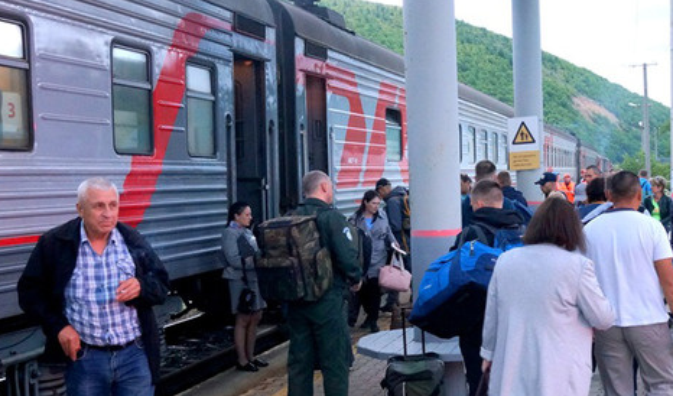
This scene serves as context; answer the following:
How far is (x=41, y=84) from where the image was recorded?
6.48 meters

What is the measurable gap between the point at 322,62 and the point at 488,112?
32.7 feet

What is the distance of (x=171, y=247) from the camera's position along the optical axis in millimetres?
8265

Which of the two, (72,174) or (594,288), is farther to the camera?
(72,174)

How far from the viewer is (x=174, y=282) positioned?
889cm

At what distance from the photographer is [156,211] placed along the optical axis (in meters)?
7.98

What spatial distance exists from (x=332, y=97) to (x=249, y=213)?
3327 millimetres

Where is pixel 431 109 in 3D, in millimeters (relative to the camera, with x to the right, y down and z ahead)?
(723, -676, 7466)

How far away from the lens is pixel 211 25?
355 inches

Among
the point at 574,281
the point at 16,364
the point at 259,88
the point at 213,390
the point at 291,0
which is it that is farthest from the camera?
the point at 291,0

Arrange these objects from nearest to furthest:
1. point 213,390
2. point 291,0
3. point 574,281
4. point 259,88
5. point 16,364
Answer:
1. point 574,281
2. point 16,364
3. point 213,390
4. point 259,88
5. point 291,0

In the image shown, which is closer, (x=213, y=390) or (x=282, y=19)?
(x=213, y=390)

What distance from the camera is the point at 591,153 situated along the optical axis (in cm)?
4623

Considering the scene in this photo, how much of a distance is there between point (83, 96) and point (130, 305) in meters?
2.61

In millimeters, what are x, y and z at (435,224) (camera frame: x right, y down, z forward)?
(759, 204, 7464)

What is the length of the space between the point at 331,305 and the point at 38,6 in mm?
2683

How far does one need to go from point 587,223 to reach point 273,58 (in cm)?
530

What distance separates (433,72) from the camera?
7.47 m

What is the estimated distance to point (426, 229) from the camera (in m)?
7.48

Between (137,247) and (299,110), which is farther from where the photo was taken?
(299,110)

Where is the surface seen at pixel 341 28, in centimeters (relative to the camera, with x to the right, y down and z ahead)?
(8, -223, 1305)

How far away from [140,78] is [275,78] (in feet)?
9.16

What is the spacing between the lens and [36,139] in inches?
252
